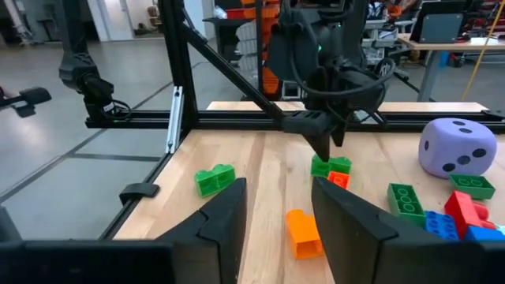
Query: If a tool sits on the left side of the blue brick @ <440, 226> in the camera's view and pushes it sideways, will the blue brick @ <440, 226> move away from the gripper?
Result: Yes
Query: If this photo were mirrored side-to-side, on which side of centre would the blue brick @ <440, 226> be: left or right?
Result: Left
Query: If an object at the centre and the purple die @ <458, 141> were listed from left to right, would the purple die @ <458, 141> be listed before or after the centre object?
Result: After
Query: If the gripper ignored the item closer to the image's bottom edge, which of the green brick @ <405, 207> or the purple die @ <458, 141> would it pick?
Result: The purple die
